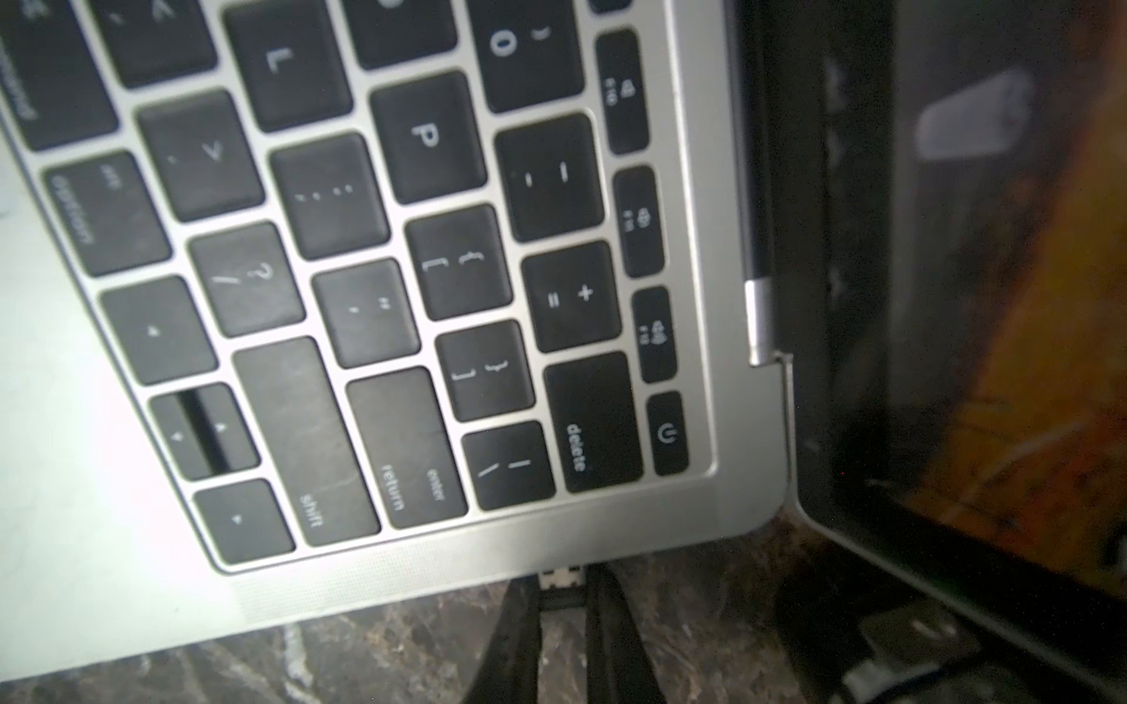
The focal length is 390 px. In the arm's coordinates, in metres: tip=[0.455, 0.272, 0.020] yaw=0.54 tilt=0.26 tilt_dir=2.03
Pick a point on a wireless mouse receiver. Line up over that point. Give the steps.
Wireless mouse receiver: pixel (561, 579)
Going straight down, the gripper lands at: (560, 587)
Offset right in the image ≈ 0.000 m
Offset up in the image ≈ 0.004 m
Image right, in the arm's axes = (cos(yaw), sin(yaw)) = (cos(0.54), sin(0.54)) = (0.858, 0.514)
Image up, in the arm's axes = (-sin(yaw), cos(yaw)) = (-0.514, 0.858)
Move = offset right × image right + offset up × image up = 0.000 × (0.858, 0.514) + 0.004 × (-0.514, 0.858) = (-0.002, 0.003) m
Target = tip + move = (0.455, 0.272) + (-0.002, 0.003) = (0.453, 0.275) m
Length of the move = √((-0.002)² + 0.003²) = 0.004 m
Lined up before the move (within 0.02 m)? 0.004 < 0.02, so yes
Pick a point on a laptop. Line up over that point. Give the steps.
Laptop: pixel (701, 507)
Going straight down, the gripper lands at: (560, 587)
Offset right in the image ≈ 0.030 m
Offset up in the image ≈ 0.024 m
Image right, in the arm's axes = (cos(yaw), sin(yaw)) = (cos(0.54), sin(0.54)) = (0.858, 0.514)
Image up, in the arm's axes = (-sin(yaw), cos(yaw)) = (-0.514, 0.858)
Move = offset right × image right + offset up × image up = 0.030 × (0.858, 0.514) + 0.024 × (-0.514, 0.858) = (0.013, 0.036) m
Target = tip + move = (0.455, 0.272) + (0.013, 0.036) = (0.468, 0.308) m
Length of the move = √(0.013² + 0.036²) = 0.038 m
Lined up before the move (within 0.02 m)? 0.038 ≥ 0.02, so no
